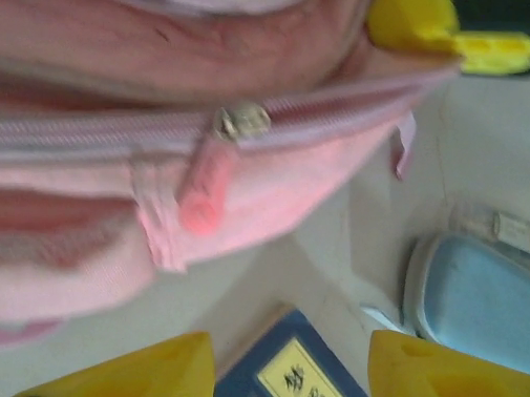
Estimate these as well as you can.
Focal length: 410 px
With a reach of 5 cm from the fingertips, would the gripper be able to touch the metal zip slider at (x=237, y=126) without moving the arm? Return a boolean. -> false
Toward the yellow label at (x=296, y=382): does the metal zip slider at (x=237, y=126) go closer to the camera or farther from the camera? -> farther
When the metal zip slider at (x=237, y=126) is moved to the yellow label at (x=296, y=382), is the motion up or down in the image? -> down
